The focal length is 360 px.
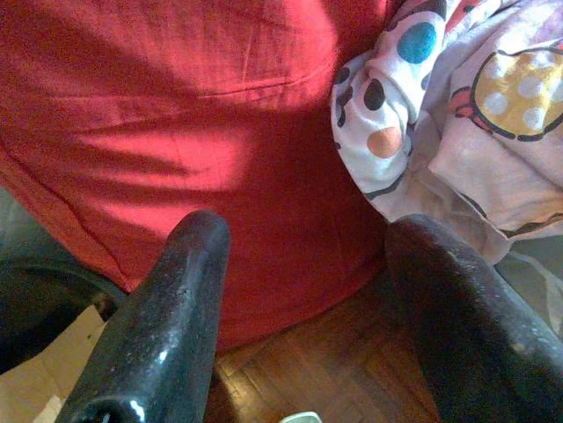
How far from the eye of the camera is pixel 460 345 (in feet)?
0.22

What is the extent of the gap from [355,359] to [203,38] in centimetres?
54.2

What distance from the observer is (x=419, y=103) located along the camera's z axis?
23.9 centimetres

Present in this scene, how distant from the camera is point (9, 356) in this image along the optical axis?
0.41 m

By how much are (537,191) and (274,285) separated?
11.84 inches

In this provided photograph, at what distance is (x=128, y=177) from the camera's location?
215 millimetres

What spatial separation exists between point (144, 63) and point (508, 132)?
0.22 m

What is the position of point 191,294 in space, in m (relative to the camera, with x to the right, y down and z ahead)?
(-0.017, 0.016, 0.066)

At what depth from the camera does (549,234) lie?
23.0 cm

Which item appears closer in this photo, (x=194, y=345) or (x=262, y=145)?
(x=194, y=345)

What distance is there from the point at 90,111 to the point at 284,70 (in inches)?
4.21

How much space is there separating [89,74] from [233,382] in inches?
20.33

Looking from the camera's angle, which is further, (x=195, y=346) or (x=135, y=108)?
(x=135, y=108)

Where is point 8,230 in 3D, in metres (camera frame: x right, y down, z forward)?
(-0.277, 0.020, 0.354)

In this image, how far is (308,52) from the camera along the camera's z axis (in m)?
0.21

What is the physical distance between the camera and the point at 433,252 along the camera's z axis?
0.258 ft

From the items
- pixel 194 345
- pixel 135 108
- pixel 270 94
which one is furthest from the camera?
pixel 270 94

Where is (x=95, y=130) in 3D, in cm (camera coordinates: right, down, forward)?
(-9.4, -4.0, 17.6)

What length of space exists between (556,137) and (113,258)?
32.6cm

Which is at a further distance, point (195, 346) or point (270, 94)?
point (270, 94)

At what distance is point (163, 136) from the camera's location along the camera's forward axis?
0.20m

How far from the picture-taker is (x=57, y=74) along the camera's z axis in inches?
5.68

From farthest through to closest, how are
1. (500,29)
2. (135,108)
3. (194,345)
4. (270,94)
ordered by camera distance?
(500,29)
(270,94)
(135,108)
(194,345)
